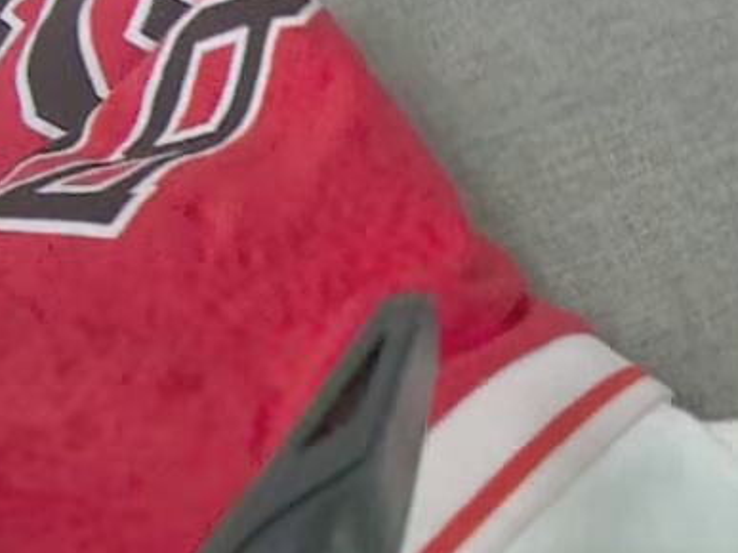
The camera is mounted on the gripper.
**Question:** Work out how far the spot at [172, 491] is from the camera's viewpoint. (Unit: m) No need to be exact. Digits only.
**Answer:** 0.16

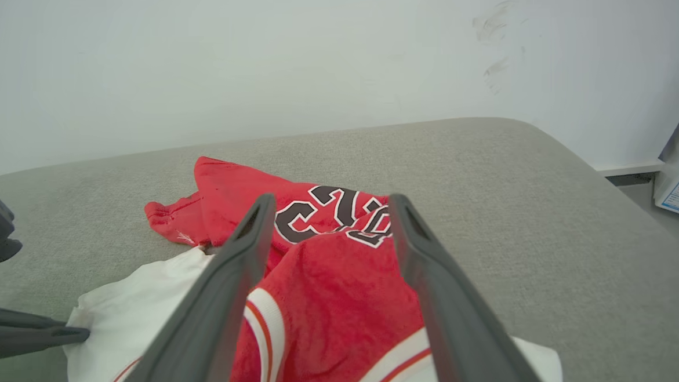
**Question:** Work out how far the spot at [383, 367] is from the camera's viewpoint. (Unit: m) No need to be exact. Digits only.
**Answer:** 0.18

